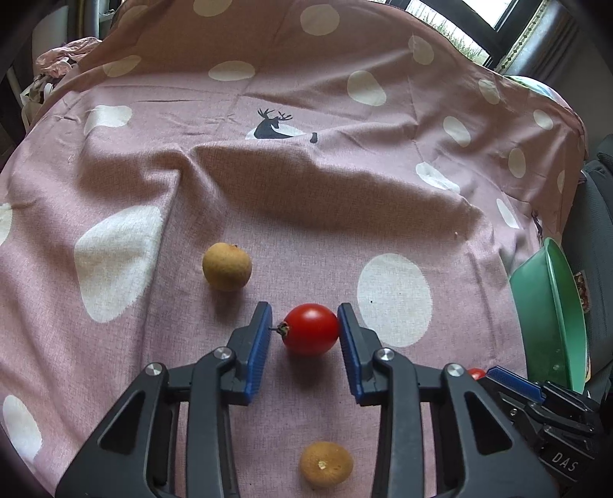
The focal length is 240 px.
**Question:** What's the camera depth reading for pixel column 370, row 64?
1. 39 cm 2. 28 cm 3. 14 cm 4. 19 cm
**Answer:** 2

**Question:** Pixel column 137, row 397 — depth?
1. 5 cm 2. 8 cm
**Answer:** 1

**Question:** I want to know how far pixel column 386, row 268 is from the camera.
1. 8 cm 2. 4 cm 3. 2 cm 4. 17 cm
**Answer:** 4

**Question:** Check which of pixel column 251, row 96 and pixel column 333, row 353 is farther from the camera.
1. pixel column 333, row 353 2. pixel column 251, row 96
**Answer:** 2

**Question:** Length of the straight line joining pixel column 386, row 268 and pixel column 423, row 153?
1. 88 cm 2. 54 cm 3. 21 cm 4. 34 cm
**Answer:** 3

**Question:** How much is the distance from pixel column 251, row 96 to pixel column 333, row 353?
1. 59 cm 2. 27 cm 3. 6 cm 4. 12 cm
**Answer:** 2

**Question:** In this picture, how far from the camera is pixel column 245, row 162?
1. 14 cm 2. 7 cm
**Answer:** 1

